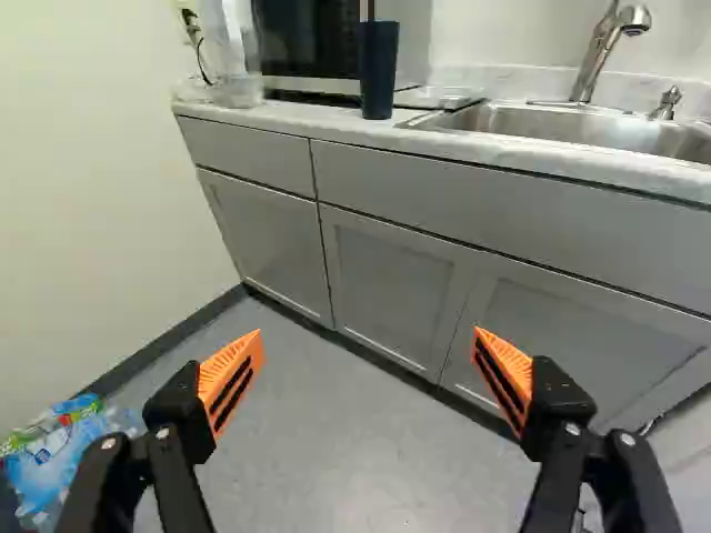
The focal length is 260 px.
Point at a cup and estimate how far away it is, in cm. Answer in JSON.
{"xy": [379, 70], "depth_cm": 54.5}
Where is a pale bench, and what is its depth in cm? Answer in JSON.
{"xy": [307, 120], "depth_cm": 61.6}
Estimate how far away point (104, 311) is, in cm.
85.6
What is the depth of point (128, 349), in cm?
95.8
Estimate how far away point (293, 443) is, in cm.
86.7
